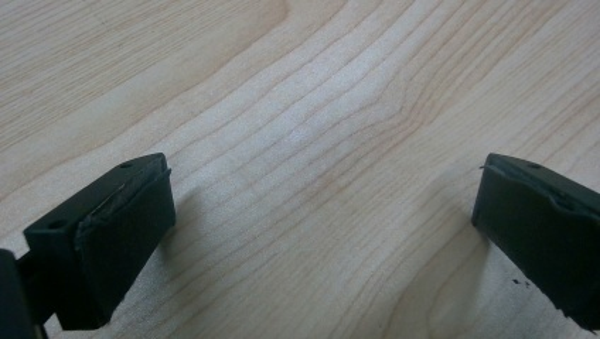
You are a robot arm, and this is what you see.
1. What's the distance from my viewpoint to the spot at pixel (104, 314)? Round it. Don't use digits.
six centimetres
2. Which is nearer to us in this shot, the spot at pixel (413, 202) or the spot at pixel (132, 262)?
the spot at pixel (132, 262)
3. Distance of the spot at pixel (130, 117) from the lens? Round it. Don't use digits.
eleven centimetres
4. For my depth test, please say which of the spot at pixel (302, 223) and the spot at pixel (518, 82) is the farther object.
the spot at pixel (518, 82)
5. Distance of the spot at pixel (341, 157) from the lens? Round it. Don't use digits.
eleven centimetres
